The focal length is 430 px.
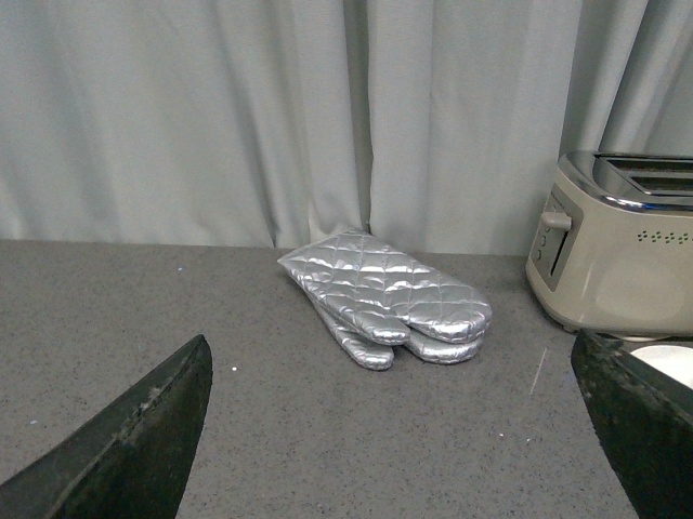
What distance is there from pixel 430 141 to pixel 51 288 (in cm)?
55.9

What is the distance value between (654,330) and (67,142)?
0.812 meters

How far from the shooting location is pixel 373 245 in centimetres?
62.5

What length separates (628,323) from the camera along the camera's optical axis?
20.03 inches

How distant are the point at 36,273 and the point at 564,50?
0.770 meters

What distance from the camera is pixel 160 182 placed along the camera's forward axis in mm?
644

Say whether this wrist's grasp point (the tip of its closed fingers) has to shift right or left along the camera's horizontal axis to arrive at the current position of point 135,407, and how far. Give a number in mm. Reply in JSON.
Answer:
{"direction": "left", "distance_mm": 46}

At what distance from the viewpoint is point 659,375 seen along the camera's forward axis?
0.079 m

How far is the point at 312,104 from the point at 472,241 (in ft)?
1.062

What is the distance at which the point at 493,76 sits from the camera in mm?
551

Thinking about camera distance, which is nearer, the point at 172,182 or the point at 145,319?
the point at 145,319

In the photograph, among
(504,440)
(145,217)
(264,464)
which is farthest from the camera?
(145,217)

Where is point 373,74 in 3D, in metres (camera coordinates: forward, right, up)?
(0.535, 0.033, 0.238)

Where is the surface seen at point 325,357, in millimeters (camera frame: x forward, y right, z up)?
(494, -24, -105)

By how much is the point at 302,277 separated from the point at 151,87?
0.323 m

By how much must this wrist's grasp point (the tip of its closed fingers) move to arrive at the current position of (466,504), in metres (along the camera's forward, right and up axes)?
(0.251, 0.088, -0.178)

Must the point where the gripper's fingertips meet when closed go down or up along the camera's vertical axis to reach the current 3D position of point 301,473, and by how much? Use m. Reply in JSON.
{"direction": "down", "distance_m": 0.161}

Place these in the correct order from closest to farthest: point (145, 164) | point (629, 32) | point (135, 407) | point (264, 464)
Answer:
point (135, 407) < point (264, 464) < point (629, 32) < point (145, 164)

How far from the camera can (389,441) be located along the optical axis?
40.1cm

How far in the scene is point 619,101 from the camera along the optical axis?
1.876 feet

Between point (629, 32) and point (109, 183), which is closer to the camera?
point (629, 32)

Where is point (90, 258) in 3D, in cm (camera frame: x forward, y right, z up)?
(65.2, -38.8, 1.0)

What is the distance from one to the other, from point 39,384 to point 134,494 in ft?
1.577

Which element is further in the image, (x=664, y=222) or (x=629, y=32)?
(x=629, y=32)

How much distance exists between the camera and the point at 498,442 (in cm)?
40.3

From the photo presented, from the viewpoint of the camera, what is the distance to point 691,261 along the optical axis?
0.448 meters

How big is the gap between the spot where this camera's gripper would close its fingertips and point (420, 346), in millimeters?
399
